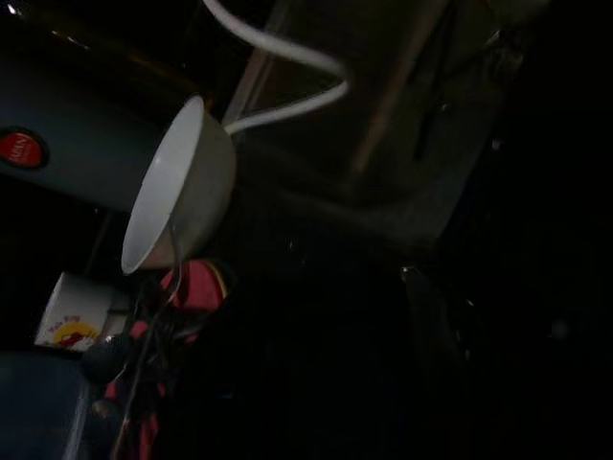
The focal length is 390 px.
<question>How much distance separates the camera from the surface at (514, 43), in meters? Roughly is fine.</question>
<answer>That's 0.44m.</answer>
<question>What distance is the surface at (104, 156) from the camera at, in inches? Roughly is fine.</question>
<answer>Roughly 16in.</answer>
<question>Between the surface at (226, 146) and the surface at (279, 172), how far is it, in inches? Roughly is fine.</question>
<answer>Estimated: 7in.</answer>
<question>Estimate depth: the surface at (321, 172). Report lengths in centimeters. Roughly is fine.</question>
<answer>The camera is 52cm from the surface at (321, 172).</answer>
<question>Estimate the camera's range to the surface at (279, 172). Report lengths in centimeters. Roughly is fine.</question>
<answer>Close to 48cm.</answer>
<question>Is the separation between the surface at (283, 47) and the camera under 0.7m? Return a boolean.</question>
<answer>True</answer>
